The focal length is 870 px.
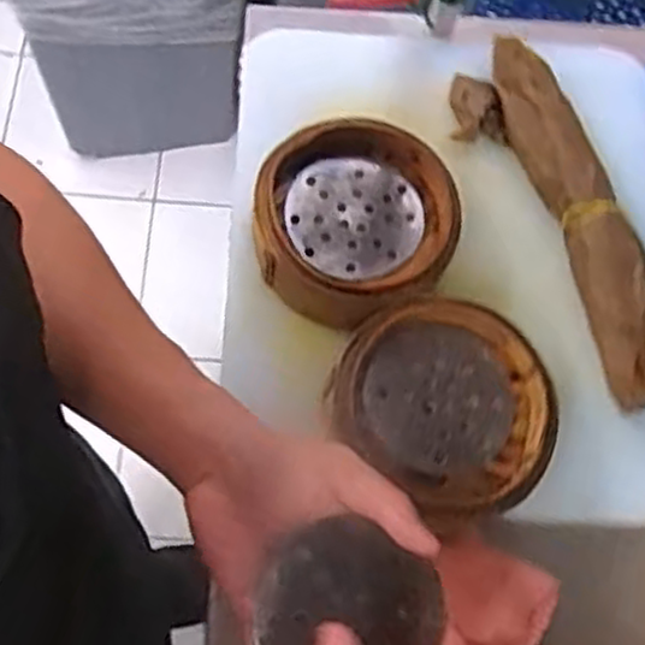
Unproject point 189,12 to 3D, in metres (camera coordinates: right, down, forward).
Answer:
(-0.196, -0.457, 1.249)

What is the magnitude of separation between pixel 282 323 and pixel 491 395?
0.202m

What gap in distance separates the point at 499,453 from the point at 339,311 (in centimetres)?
14.1

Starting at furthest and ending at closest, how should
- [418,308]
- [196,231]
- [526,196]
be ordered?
[196,231] → [526,196] → [418,308]

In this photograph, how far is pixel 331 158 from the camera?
65.4 cm

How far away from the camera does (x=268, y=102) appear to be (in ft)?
2.458

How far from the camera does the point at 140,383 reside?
48.0cm

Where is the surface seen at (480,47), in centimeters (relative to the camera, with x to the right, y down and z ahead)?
(13.3, -23.0, 72.0)

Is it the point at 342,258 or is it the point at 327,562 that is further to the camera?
the point at 342,258

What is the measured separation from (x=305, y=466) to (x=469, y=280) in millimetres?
249

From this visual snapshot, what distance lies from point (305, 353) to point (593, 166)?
27.2cm

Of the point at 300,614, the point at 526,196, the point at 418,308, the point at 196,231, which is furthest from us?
the point at 196,231

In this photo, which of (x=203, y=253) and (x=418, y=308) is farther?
(x=203, y=253)

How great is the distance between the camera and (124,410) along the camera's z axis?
485 millimetres

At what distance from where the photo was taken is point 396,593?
1.537ft

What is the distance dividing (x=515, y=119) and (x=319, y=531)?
1.233 feet

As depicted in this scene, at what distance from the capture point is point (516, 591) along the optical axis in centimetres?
60.1

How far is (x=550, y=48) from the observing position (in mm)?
753

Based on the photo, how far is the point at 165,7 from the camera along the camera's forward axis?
121.9 cm

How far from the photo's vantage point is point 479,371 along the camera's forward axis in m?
0.611

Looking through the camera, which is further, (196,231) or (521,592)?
(196,231)

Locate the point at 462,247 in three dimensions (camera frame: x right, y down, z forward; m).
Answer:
(0.106, -0.057, 0.665)

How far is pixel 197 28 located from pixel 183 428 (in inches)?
38.57
